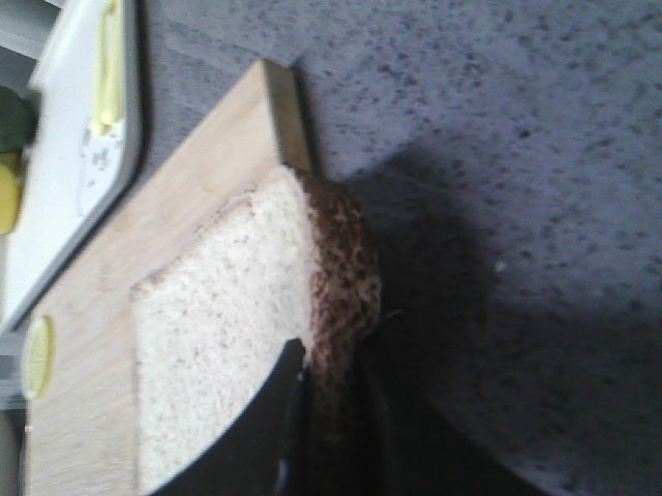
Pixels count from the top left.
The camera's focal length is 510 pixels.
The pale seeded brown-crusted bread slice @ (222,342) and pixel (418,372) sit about 6.1 cm from each other.
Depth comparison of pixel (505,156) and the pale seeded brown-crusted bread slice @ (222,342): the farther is the pale seeded brown-crusted bread slice @ (222,342).
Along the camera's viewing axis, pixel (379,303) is 10.9 cm out.
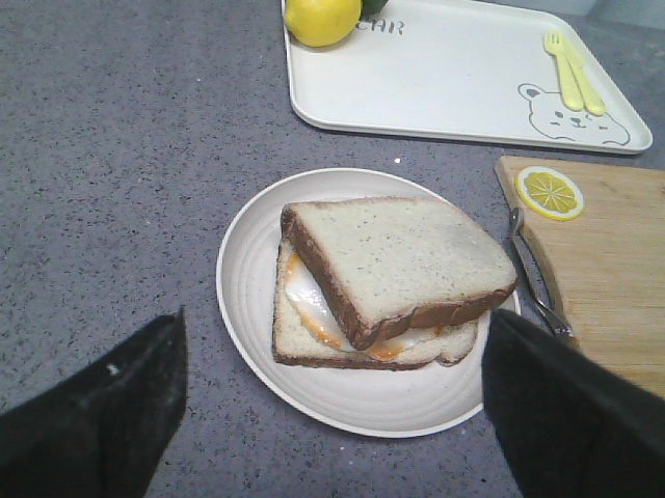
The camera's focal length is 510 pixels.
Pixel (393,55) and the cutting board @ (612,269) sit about 30.4 cm from each other.
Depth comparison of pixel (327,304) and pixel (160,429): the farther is pixel (327,304).
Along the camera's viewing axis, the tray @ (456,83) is 53.6 cm out.
